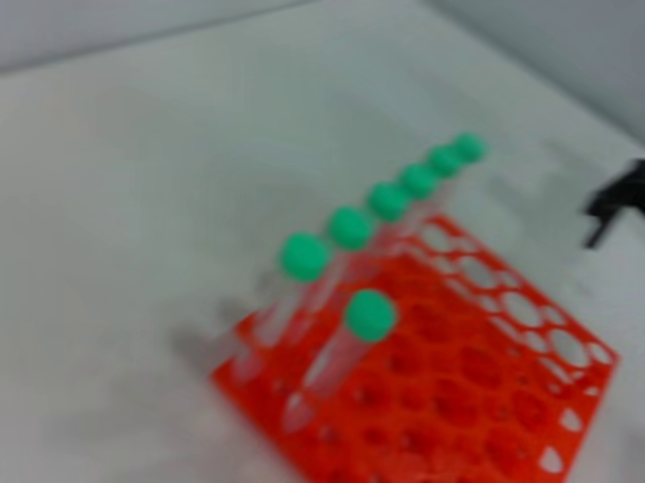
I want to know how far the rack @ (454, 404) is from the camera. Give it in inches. 13.2 in
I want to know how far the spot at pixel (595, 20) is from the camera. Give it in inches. 32.4 in
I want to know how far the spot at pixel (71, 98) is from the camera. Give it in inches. 17.8 in
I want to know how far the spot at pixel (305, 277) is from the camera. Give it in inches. 10.4 in
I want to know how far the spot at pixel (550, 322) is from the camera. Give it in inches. 16.0 in
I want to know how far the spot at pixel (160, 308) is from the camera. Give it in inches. 14.2 in
